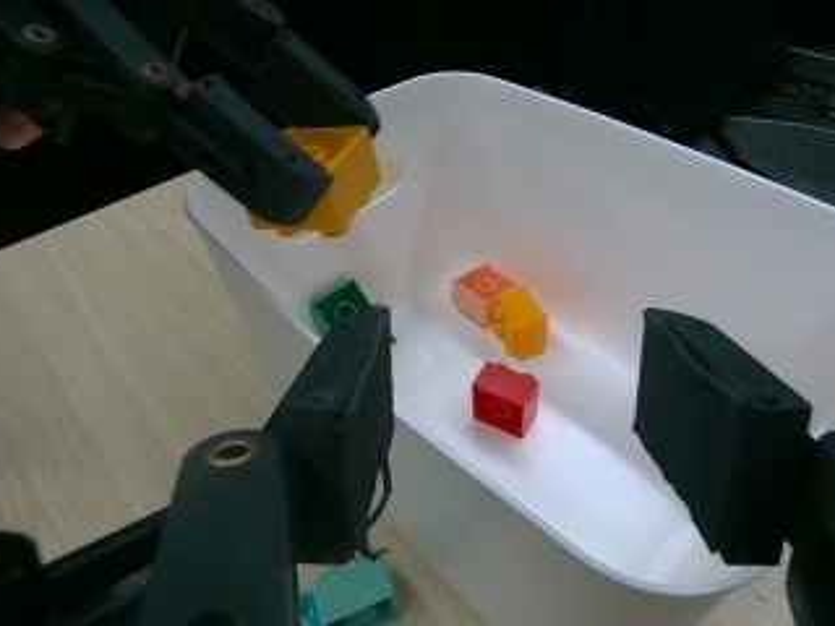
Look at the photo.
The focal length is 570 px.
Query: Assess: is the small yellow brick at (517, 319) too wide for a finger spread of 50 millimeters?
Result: No
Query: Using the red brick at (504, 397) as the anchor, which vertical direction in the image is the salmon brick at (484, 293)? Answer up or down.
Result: up
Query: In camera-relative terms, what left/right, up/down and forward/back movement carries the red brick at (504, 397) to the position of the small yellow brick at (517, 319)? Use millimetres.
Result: right by 10, up by 41, forward by 40
